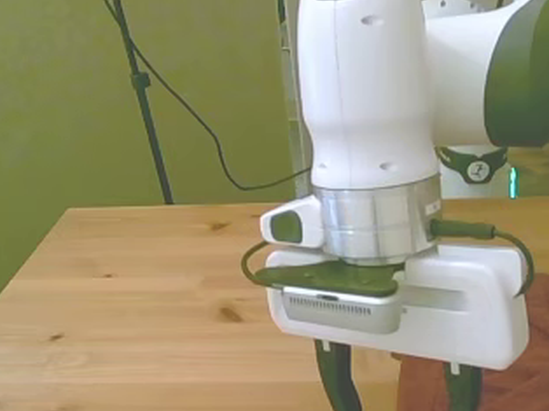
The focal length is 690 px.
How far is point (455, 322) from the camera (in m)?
0.46
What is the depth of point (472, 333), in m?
0.45
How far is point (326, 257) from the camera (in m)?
0.49
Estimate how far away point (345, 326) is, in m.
0.51
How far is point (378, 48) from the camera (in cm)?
41.0
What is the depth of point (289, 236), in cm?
49.0
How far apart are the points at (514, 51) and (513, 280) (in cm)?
15.2
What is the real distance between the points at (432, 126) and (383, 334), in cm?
15.3
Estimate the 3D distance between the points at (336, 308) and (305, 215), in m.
0.08
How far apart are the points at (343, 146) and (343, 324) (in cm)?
14.1
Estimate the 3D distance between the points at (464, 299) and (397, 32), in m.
0.17
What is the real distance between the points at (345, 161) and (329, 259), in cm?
8.6
